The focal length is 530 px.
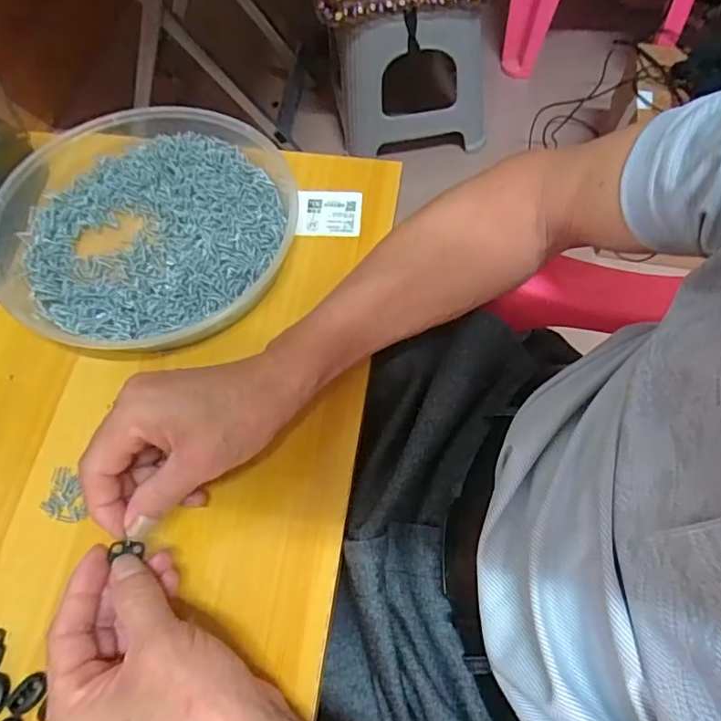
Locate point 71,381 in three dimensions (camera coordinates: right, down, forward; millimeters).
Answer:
(-207, 17, 421)

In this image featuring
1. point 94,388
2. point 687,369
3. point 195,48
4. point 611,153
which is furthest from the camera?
point 195,48

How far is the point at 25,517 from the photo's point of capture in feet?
1.259

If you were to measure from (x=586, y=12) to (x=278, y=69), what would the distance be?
73.9 centimetres

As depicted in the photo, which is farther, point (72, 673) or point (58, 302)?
point (58, 302)

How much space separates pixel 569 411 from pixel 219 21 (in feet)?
4.007

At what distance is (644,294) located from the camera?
43.3cm

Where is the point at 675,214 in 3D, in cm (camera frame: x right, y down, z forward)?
(17.4, -8.0, 27.7)

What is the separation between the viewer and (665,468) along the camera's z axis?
0.247m

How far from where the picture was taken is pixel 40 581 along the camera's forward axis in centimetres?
35.9

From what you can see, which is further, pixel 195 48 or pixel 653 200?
pixel 195 48

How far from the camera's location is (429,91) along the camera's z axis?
1067 millimetres

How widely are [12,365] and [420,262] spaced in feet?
1.010

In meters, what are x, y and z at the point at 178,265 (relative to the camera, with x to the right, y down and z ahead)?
(-0.138, -0.073, 0.442)

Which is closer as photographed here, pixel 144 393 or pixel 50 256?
pixel 144 393

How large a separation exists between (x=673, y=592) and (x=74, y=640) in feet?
0.954

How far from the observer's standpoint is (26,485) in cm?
39.5

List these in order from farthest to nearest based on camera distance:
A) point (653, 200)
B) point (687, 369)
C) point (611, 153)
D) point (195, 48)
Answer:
point (195, 48)
point (611, 153)
point (653, 200)
point (687, 369)

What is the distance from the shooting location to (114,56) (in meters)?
1.087

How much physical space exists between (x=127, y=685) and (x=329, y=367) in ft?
0.638

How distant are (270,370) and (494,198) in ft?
0.624

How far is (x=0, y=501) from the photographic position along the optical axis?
1.282 ft

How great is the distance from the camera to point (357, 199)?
480 mm
